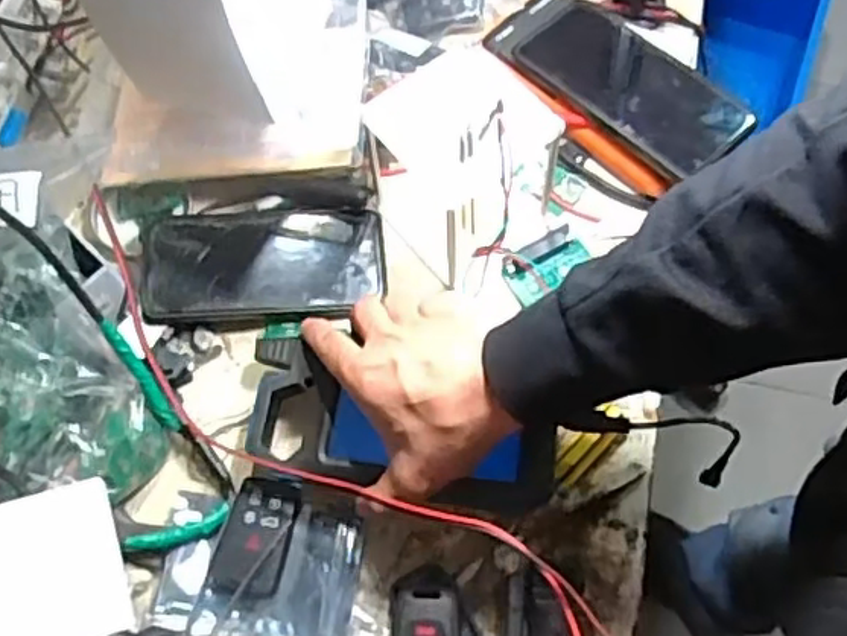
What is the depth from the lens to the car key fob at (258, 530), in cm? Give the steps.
Edges: (283, 479), (247, 599)
Physical size across the line of sight ≈ 7.3 cm
Apparent size = √((283 − 247)² + (599 − 479)²) = 125 px
Focal length ≈ 880 px
Depth = focal length × physical size / apparent size = 880 × 7.3 / 125 = 51.4 cm
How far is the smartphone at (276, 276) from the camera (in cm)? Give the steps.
Edges: (139, 277), (385, 262)
Physical size across the line of sight ≈ 16.5 cm
Apparent size = √((385 − 139)² + (277 − 262)²) = 246 px
Depth = focal length × physical size / apparent size = 880 × 16.5 / 246 = 59.0 cm
